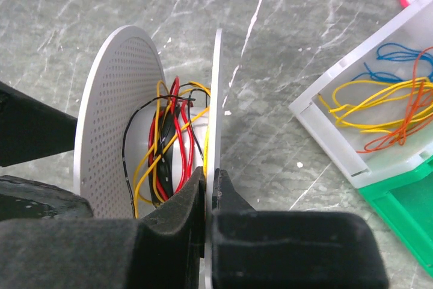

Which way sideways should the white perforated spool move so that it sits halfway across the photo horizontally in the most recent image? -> right
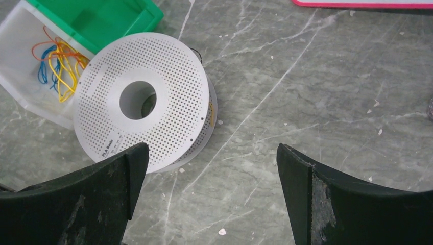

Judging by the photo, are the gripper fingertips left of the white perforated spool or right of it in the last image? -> right
